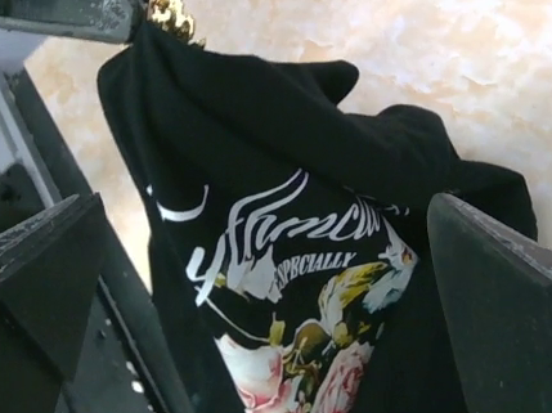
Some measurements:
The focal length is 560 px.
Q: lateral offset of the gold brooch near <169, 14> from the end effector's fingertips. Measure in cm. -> 3.1cm left
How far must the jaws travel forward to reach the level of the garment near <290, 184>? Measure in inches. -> 1.8in
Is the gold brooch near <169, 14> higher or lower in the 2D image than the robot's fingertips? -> higher
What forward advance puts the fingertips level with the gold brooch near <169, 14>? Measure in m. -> 0.064m
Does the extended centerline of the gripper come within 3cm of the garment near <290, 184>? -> no
